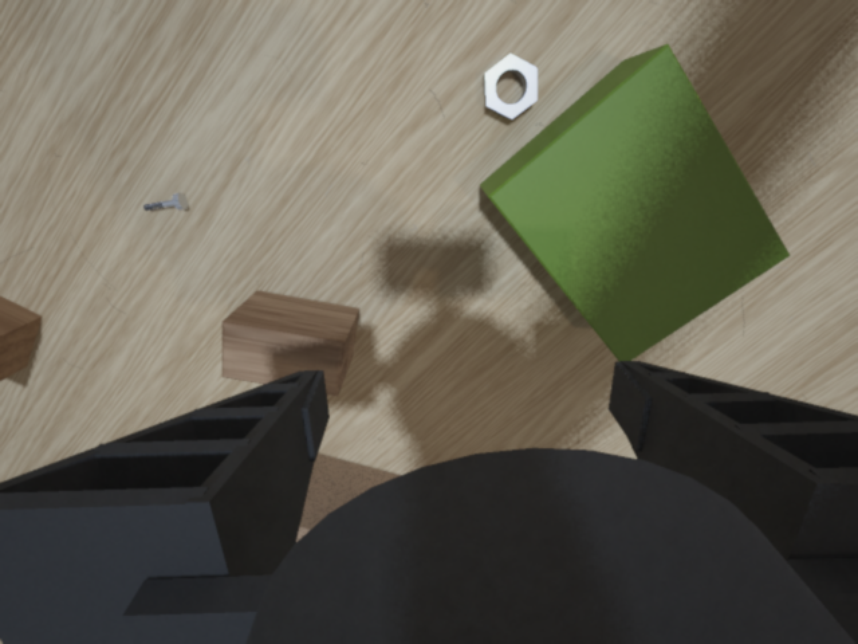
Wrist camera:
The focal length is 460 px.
**Tell me how much farther the gripper must advance to line up with the box at (637, 205).**
About 64 mm.

**hmm, the box at (637, 205)... left of my hand or right?**
Right.

**Determine the left-right offset of the nut from the fingertips.**
Right 28 mm.

**Is the gripper pointing at the bolt tightly enough, meaning within 50 mm? Yes or no?**
No.

**Which one's closer to my fingers, point (721, 150) or the block at (288, 340)?**
The block at (288, 340).

